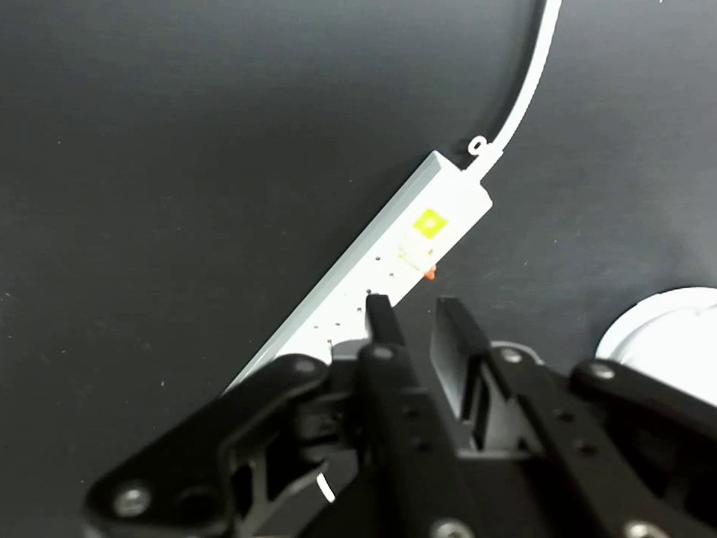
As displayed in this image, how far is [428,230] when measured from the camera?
415mm

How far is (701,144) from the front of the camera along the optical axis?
43.8 centimetres

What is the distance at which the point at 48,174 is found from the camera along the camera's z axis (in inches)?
15.92

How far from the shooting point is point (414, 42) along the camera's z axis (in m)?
0.380

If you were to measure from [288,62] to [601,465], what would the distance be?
1.145ft

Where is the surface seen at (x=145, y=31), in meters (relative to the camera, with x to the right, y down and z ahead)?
(-0.144, -0.160, 0.360)

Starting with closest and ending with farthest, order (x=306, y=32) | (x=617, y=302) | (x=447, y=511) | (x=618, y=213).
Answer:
(x=447, y=511) < (x=306, y=32) < (x=618, y=213) < (x=617, y=302)

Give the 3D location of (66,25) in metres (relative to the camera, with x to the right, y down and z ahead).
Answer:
(-0.195, -0.163, 0.353)

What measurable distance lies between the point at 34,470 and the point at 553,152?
23.81 inches

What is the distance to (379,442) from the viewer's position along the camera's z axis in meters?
0.093

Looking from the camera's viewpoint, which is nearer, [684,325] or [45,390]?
[684,325]

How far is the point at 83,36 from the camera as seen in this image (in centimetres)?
35.7

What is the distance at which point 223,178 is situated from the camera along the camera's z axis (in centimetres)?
41.8

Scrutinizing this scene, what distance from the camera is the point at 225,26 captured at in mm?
363

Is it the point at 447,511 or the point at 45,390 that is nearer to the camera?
the point at 447,511

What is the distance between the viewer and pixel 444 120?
409mm

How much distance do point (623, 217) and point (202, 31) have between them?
14.02 inches

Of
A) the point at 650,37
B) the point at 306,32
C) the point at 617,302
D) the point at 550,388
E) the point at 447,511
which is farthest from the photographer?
the point at 617,302

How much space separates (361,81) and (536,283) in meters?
0.235

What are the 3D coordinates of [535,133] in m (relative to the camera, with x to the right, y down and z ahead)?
(0.131, -0.101, 0.422)

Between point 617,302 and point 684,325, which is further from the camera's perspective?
point 617,302

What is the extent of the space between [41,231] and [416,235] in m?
0.301

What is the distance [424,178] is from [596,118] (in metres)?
0.136
